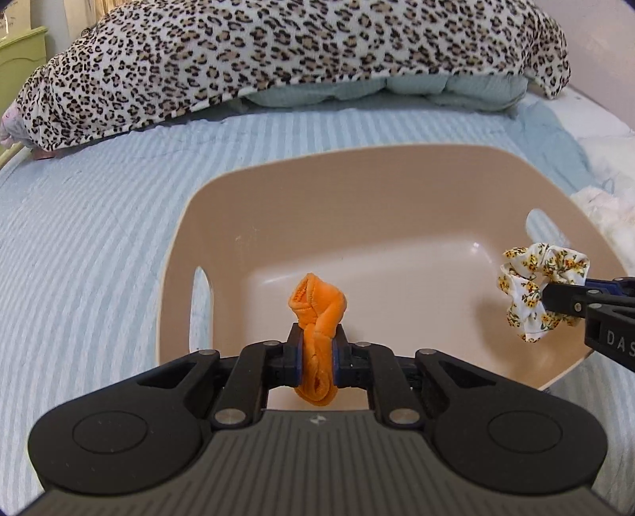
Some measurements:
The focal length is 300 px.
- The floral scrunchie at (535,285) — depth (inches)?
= 6
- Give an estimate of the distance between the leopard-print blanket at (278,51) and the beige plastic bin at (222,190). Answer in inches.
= 16
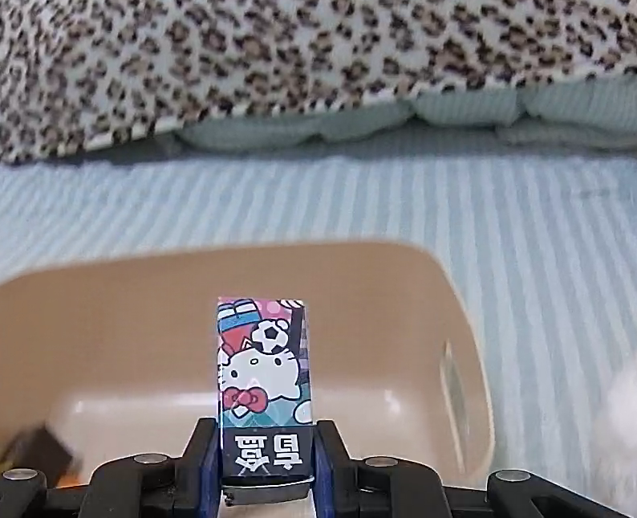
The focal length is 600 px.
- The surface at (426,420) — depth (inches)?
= 14
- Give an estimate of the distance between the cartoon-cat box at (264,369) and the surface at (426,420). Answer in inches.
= 10
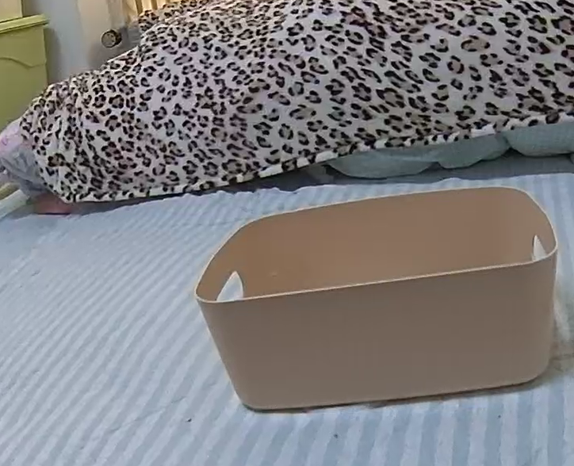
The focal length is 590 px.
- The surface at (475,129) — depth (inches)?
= 36
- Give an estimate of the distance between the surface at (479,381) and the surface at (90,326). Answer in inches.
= 19
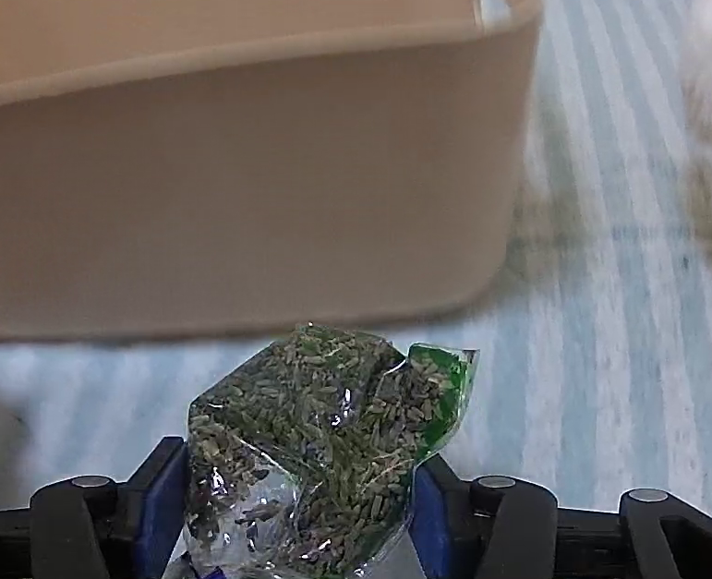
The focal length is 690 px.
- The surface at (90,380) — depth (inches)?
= 9
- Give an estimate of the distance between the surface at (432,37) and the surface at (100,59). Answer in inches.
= 10
